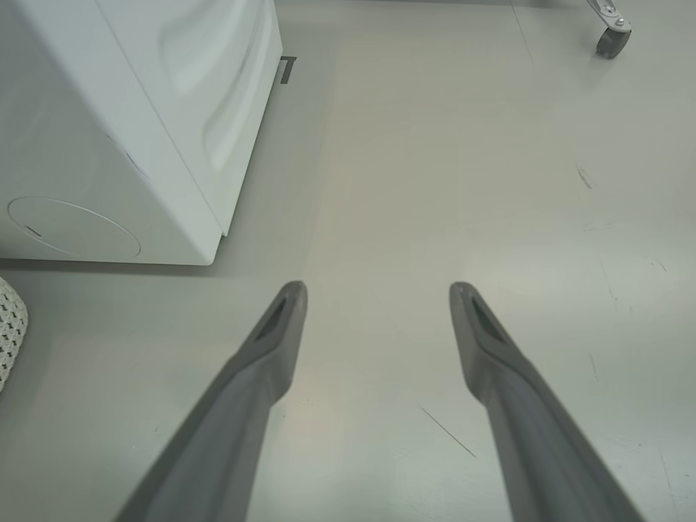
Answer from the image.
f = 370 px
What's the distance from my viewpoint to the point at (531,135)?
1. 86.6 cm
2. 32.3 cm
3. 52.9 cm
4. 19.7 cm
3. 52.9 cm
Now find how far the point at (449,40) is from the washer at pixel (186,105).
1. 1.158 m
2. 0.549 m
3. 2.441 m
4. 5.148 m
2. 0.549 m
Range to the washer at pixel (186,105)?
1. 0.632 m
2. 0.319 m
2. 0.319 m
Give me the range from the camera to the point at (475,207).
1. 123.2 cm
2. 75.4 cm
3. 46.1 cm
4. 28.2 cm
3. 46.1 cm
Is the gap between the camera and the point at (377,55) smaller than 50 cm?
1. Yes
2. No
2. No
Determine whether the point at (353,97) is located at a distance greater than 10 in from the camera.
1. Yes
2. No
1. Yes
